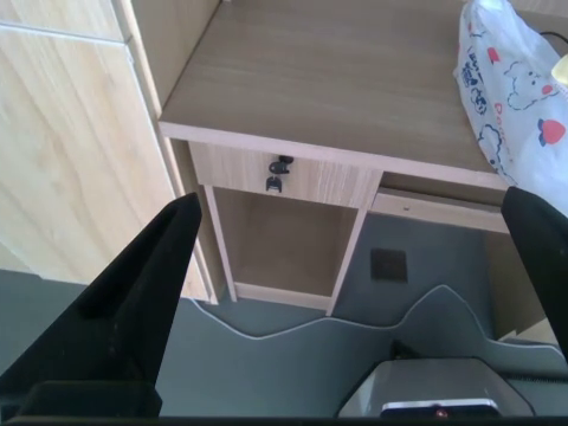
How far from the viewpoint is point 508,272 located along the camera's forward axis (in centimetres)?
107.0

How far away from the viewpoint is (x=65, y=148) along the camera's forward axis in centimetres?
61.3

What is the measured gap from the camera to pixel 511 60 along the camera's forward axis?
0.46 meters

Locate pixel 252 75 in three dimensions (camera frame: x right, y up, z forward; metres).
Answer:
(-0.046, 0.211, 0.601)

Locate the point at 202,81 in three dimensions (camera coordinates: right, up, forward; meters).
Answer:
(-0.118, 0.195, 0.586)

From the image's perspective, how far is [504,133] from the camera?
453 mm

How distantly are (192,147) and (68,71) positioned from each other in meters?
0.17

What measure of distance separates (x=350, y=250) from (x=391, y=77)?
34.6 cm

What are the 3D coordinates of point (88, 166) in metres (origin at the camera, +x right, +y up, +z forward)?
(-0.310, 0.074, 0.640)

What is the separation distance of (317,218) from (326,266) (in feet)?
0.53

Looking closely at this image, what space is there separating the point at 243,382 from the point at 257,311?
19.4 cm

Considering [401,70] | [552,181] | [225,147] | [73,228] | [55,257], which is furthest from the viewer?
[55,257]

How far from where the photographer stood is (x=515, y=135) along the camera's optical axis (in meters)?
0.43

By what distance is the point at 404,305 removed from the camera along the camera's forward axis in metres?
1.13

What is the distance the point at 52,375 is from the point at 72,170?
66.2 centimetres

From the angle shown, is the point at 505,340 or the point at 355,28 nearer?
the point at 355,28

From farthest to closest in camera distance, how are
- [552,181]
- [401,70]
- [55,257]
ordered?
[55,257], [401,70], [552,181]

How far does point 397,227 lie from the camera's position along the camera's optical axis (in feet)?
4.23

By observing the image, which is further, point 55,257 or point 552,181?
point 55,257

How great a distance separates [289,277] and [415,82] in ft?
2.00

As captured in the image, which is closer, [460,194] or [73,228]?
[460,194]

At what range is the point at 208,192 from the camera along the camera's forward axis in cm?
69.2

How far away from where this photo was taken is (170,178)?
634 millimetres
